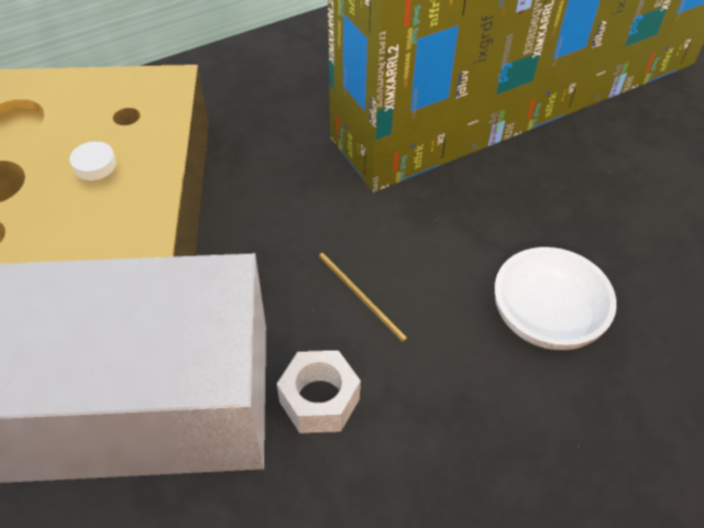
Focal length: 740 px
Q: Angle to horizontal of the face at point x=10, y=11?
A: 90 deg
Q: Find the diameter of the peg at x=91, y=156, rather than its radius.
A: 0.8 inches
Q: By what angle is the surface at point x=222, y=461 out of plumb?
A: 0 deg
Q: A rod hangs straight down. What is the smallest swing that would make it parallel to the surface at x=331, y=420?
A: 0 deg
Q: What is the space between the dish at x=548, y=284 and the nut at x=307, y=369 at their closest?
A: 3.1 inches
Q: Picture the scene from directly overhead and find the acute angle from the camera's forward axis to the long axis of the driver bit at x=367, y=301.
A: 39 deg
